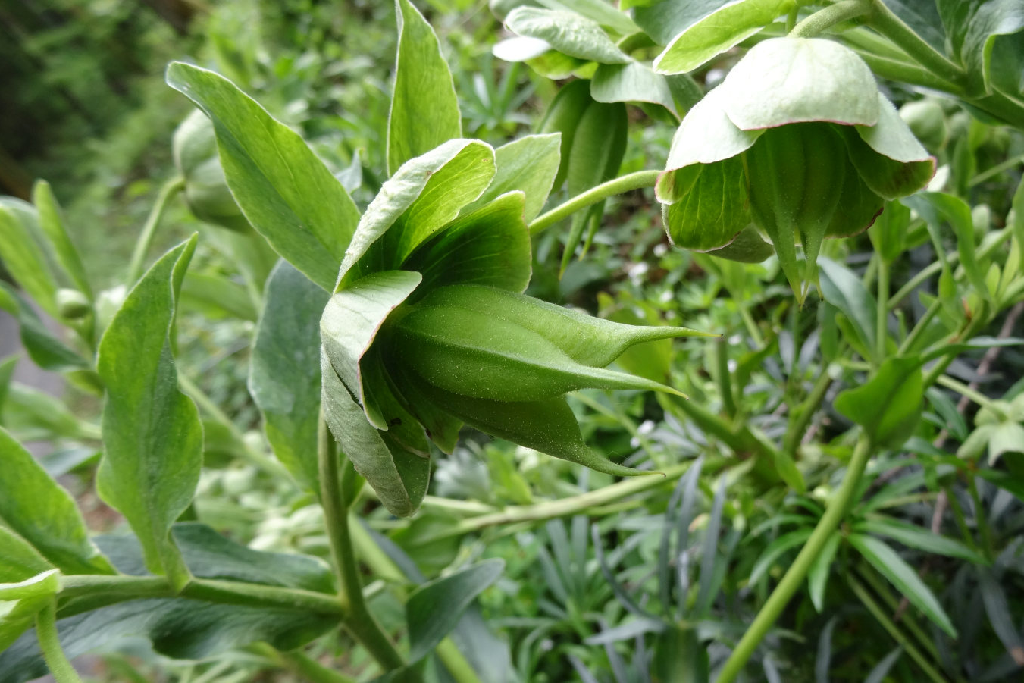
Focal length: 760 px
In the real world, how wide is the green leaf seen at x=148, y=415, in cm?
1.0 cm.
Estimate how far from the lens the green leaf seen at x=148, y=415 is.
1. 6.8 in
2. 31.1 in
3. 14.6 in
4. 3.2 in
4.
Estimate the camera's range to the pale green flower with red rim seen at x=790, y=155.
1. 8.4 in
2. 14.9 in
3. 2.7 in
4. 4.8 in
3.
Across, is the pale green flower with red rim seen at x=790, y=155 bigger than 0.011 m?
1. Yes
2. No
1.
